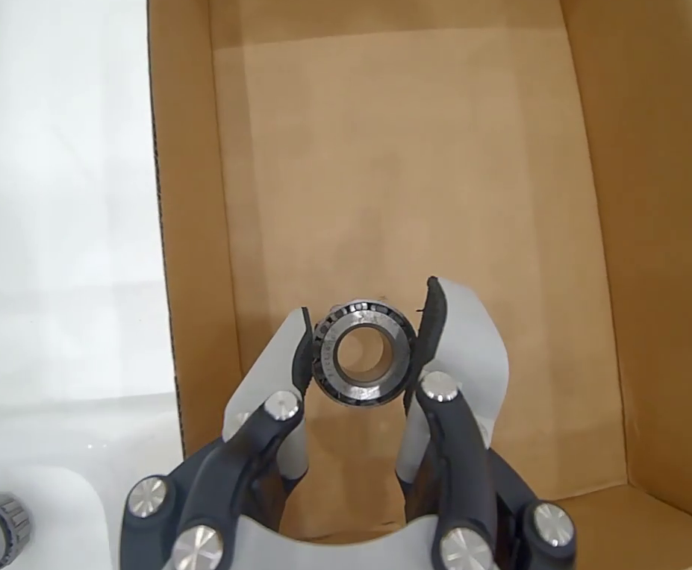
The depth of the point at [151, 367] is 7 in.
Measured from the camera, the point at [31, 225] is 7 in away.
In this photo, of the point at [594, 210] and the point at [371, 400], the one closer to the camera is the point at [371, 400].
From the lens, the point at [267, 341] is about 7 in away.
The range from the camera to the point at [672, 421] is 6 in.
